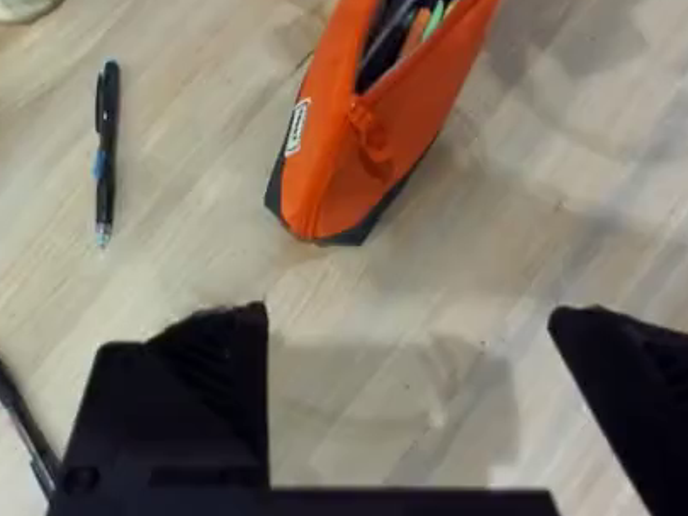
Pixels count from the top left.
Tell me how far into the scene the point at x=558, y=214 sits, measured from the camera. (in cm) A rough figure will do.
Approx. 45 cm
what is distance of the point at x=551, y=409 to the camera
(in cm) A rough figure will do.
Approx. 42 cm
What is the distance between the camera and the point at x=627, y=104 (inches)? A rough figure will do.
Approx. 19 in
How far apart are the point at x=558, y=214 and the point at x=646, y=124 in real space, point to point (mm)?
Approx. 94 mm
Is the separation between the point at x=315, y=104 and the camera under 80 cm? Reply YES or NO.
YES
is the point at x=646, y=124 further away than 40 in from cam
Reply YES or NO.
NO
